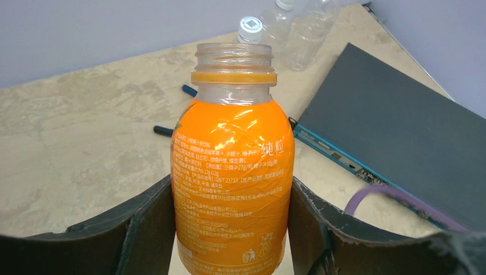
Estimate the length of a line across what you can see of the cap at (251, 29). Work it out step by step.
Physical size ≈ 2.9 cm
Opposite edges: (239, 28), (261, 31)
Apparent size = sqrt((261 - 239)^2 + (31 - 28)^2) = 22 px
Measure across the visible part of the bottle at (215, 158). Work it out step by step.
Physical size ≈ 5.6 cm
Opposite edges: (171, 158), (293, 158)
Apparent size = 293 - 171 = 122 px
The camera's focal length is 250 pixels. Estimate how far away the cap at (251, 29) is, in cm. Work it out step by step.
Depth = focal length * physical size / apparent size = 250 * 2.9 / 22 = 33.0 cm
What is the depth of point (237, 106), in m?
0.103
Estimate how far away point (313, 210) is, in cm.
9.1
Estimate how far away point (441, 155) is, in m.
0.491
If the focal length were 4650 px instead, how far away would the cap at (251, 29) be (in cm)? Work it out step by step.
Depth = focal length * physical size / apparent size = 4650 * 2.9 / 22 = 613.0 cm
